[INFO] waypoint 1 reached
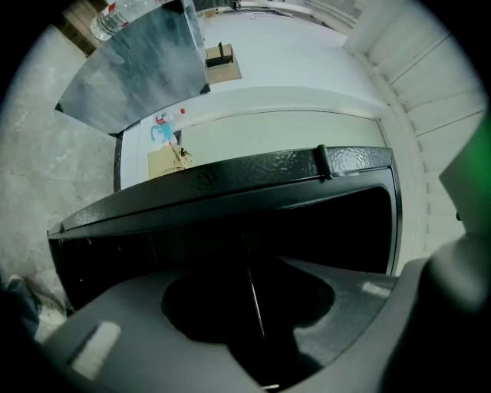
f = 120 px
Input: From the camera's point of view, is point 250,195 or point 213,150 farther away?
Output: I think point 213,150.
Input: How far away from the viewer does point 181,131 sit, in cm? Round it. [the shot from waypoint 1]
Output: About 72 centimetres.
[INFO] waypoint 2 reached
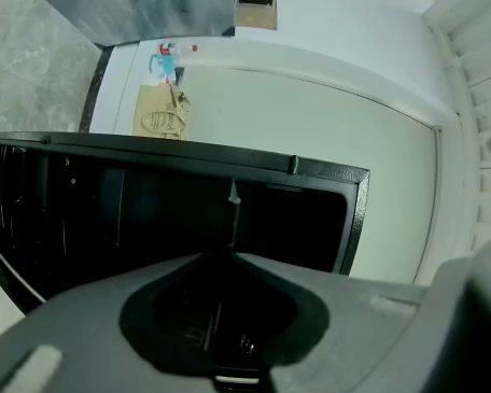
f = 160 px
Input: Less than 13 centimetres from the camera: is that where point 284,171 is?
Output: No
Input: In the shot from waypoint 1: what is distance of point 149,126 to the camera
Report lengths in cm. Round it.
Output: Its depth is about 52 centimetres.
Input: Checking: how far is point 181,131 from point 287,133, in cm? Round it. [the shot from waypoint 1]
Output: It's about 76 centimetres.
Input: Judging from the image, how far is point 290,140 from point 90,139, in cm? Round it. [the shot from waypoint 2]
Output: Somewhere around 82 centimetres.
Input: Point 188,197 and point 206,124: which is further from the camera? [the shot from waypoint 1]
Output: Point 206,124, I'd say.
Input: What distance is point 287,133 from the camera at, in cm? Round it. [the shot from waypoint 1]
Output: 72 centimetres, roughly.
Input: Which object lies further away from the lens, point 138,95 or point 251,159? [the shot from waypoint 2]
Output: Point 138,95 is further away.
